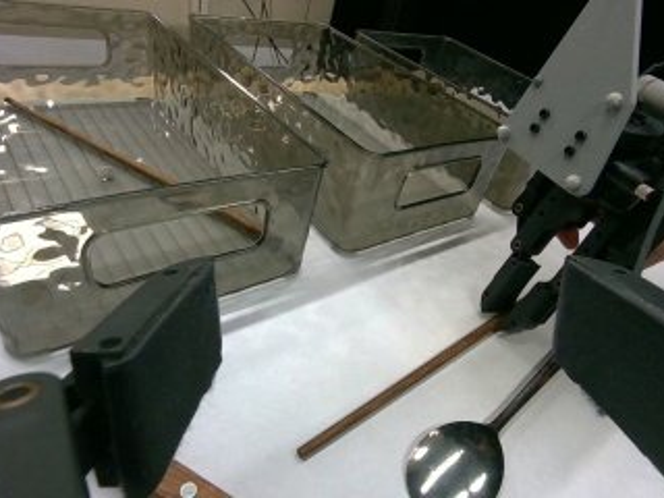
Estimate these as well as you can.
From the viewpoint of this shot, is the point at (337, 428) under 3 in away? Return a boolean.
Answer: False
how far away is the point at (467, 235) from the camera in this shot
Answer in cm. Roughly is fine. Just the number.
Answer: 36
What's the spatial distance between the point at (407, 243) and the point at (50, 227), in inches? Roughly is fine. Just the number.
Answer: 9
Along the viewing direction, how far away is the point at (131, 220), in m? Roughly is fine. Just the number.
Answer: 0.18
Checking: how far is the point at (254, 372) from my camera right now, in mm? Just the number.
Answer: 216
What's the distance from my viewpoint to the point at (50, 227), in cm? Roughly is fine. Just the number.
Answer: 17
